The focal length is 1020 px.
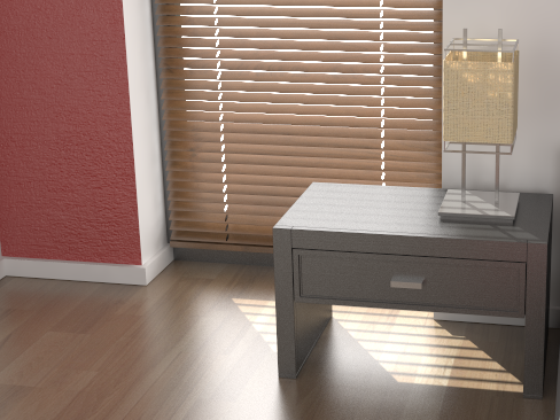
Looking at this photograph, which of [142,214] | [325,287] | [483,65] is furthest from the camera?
[142,214]

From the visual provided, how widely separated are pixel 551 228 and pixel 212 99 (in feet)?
3.98

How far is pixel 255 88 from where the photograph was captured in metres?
3.30

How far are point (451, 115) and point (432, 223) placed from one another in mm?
285

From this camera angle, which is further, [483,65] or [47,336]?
[47,336]

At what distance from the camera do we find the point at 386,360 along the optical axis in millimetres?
2828

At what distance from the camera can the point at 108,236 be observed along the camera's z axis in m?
3.43

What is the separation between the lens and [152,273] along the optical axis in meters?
3.45

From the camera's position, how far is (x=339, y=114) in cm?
324

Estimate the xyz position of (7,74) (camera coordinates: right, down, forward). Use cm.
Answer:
(-86, -44, 334)

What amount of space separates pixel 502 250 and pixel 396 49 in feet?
2.94

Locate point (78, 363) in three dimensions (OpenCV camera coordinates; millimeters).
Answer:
(-547, 417, 2926)

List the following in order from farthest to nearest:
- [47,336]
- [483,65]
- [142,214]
1. [142,214]
2. [47,336]
3. [483,65]

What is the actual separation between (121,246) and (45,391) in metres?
0.74

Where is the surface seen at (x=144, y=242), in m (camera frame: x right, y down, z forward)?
(-0.44, 0.10, 3.43)

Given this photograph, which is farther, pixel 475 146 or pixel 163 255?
pixel 163 255

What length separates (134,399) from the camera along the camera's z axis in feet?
8.89

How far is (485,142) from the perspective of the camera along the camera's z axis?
8.37 ft

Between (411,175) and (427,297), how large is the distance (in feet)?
2.46

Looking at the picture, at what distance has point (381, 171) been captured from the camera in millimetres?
3286

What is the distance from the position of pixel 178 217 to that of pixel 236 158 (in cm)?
30

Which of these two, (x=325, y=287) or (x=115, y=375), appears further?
(x=115, y=375)

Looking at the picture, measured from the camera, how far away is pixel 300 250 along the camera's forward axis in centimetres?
264
